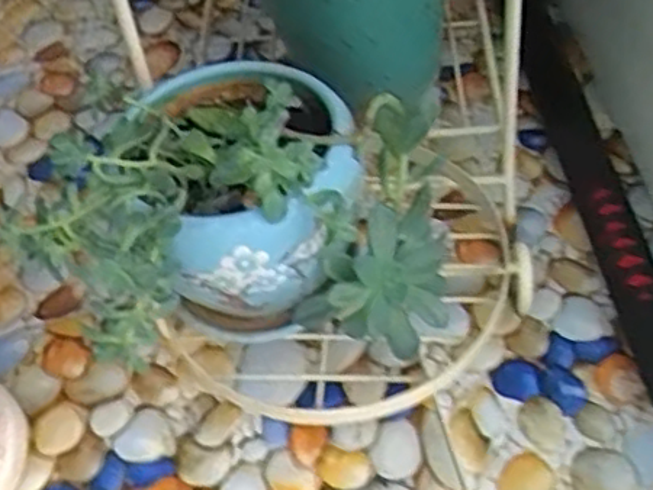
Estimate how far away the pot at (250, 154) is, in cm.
45.6
